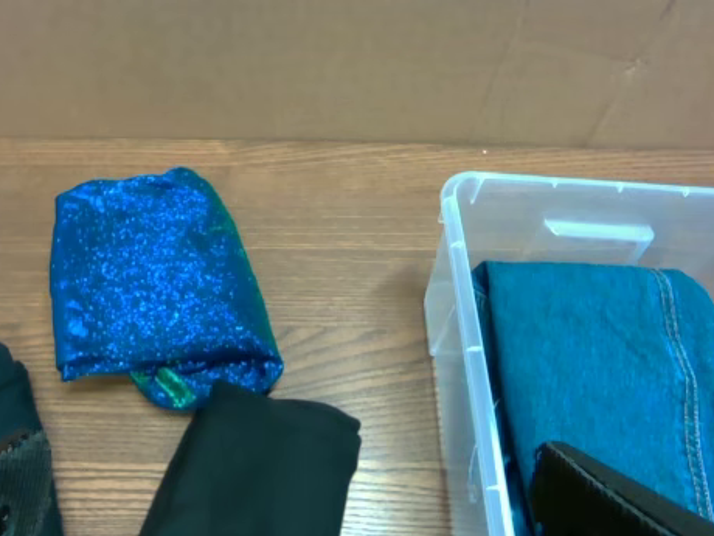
<question>Viewed in portrait after an anticlockwise quarter-turn, does the container located at (707, 232) lie toward the bottom or top?</question>
<answer>top</answer>
<question>Which way, left or right, is the correct direction to pan the camera to centre the jeans located at (606, 344)?</question>
<answer>right</answer>
